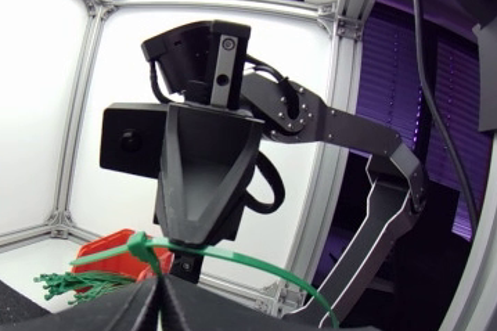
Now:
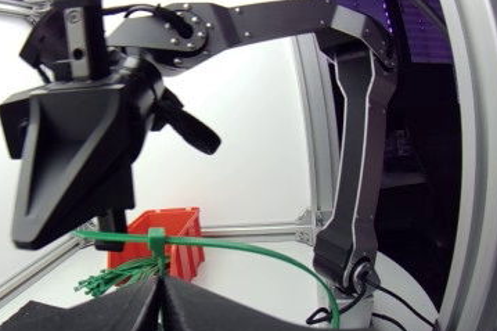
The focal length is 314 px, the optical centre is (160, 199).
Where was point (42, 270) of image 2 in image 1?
[4, 246]
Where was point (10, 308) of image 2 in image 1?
out of view
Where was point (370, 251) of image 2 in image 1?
out of view
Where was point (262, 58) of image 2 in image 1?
hidden
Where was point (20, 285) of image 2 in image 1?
out of view
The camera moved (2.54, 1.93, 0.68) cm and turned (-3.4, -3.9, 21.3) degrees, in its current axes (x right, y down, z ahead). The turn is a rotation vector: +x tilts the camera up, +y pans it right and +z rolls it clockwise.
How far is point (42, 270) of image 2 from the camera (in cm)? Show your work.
Same point in image 1: (4, 246)
Lens distortion: too large to triangulate
Estimated depth ≈ 81.3 cm
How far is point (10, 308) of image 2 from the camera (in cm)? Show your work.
Same point in image 1: out of view, so can't triangulate
Estimated depth ≈ 65.3 cm
